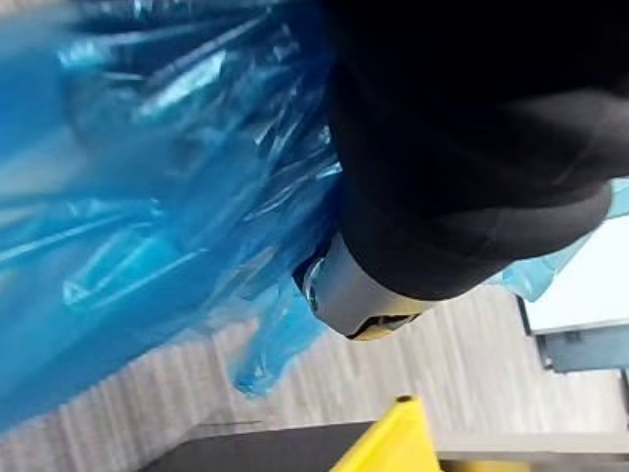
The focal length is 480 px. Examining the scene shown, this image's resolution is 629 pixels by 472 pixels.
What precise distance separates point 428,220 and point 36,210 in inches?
2.91

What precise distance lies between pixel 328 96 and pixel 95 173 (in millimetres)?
47

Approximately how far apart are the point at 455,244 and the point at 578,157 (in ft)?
0.09

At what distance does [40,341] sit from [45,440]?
552mm

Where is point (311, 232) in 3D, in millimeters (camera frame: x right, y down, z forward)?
(-1, -1, 122)

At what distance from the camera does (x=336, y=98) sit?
0.08 meters

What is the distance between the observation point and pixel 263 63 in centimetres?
9.3

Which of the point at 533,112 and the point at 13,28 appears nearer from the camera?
the point at 533,112

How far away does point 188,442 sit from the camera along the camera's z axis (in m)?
0.70

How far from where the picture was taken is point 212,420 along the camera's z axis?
744 millimetres

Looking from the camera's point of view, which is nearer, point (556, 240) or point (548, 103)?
point (548, 103)

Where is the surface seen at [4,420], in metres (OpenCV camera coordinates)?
(-0.123, 0.074, 0.204)

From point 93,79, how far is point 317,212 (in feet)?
0.17

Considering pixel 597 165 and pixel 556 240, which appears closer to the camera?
pixel 597 165

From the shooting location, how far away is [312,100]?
9.8 cm

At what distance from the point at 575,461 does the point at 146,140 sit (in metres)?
0.69

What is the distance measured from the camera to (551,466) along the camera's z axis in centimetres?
60.9

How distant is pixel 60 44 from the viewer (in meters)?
0.09

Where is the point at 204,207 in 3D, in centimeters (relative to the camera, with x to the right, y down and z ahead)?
(-2.4, -0.6, 10.7)

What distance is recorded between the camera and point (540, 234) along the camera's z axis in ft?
0.29

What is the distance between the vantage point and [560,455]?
0.61 m
